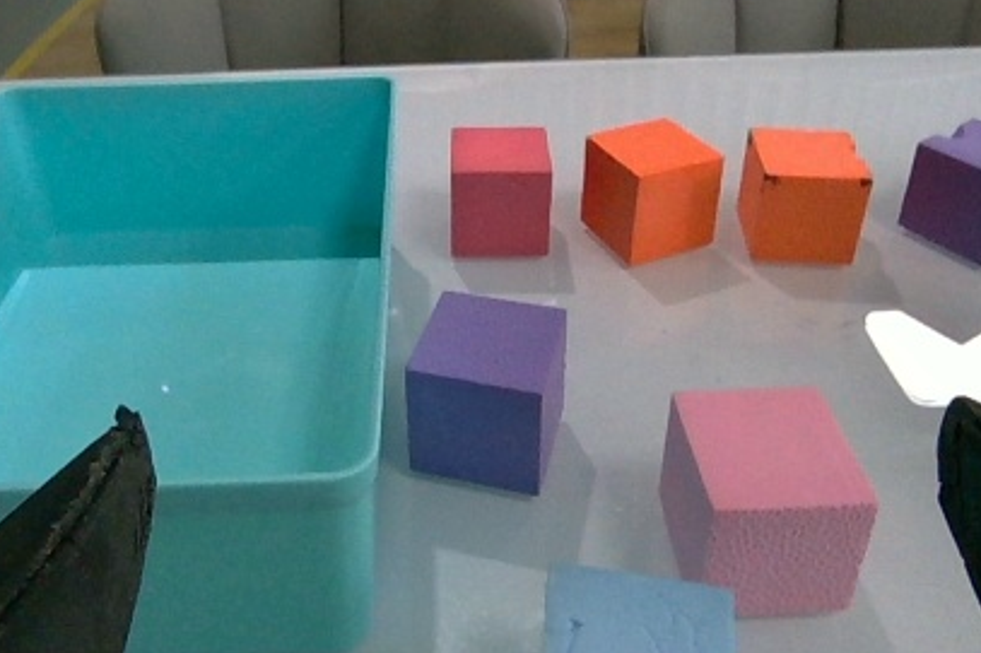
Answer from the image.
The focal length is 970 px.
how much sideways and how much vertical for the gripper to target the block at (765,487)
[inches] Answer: 4.3 in right, 7.4 in down
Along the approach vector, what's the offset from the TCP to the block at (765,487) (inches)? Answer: 6.6 in
